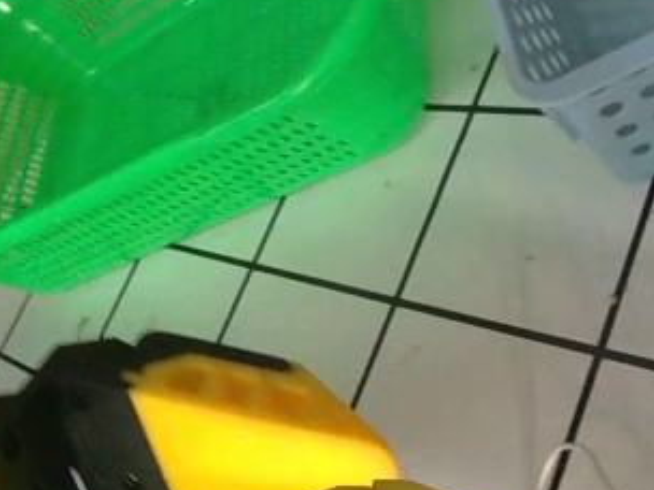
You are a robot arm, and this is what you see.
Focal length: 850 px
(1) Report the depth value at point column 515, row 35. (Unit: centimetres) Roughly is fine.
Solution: 29
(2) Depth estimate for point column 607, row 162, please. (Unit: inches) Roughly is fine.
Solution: 12
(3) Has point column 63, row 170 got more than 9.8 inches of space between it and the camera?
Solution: yes
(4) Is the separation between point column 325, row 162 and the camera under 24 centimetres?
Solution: no
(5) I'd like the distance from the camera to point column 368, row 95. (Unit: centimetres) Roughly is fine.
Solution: 37
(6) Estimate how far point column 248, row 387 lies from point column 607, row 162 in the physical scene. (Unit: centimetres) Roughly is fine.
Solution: 18
